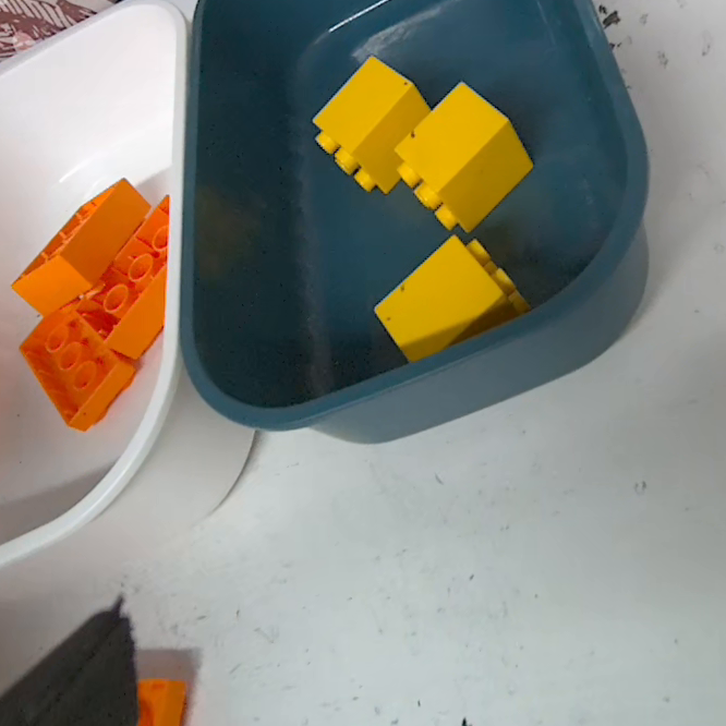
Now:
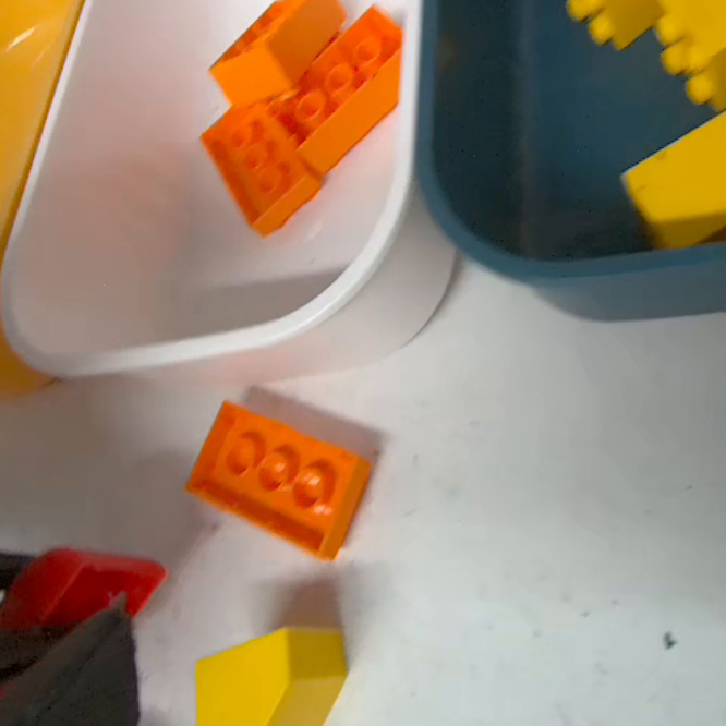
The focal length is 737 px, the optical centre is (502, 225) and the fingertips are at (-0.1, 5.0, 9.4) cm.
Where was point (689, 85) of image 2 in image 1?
[439, 216]
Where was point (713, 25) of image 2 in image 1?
[437, 166]
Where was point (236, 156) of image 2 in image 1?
[54, 359]
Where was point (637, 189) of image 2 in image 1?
[386, 319]
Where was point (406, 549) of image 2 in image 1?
[234, 705]
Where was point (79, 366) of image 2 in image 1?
out of view
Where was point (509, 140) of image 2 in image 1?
[294, 294]
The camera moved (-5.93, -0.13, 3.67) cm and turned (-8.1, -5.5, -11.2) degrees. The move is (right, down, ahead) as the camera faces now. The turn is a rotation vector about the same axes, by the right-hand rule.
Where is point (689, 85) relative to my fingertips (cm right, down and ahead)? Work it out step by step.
Same point in image 1: (439, 216)
Lens distortion: small
Corrected for the turn = (439, 216) rotated by (8.1, 5.5, 11.2) degrees = (522, 106)
Shift in x = 522 - 689 = -167 px
Pixels from centre = 522 - 502 = 20 px
Depth = (focal length × move right - pixels from centre × move ahead) / shift = (737 × (-5.93) - 20 × 3.67) / (-167) = (-4370.41 - 73.4) / (-167) = -4443.81 / (-167) = 26.6 cm
Right of the camera ≈ 6.8 cm
Down from the camera ≈ -4.7 cm
From the fingertips = (right, down, depth) - fingertips = (6.8, -4.7, 26.6) - (-0.1, 5.0, 9.4) = (6.9, -9.7, 17.2) cm
Between the fingers? no
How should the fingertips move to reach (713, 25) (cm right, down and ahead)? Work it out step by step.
Same point in image 1: (437, 166)
Lens distortion: small
Corrected for the turn = (437, 166) rotated by (8.1, 5.5, 11.2) degrees = (530, 55)
Shift in x = 530 - 713 = -183 px
Pixels from centre = 530 - 502 = 28 px
Depth = (focal length × move right - pixels from centre × move ahead) / shift = (737 × (-5.93) - 28 × 3.67) / (-183) = (-4370.41 - 102.76) / (-183) = -4473.17 / (-183) = 24.4 cm
Right of the camera ≈ 7.0 cm
Down from the camera ≈ -6.2 cm
From the fingertips = (right, down, depth) - fingertips = (7.0, -6.2, 24.4) - (-0.1, 5.0, 9.4) = (7.1, -11.2, 15.0) cm
Between the fingers? no
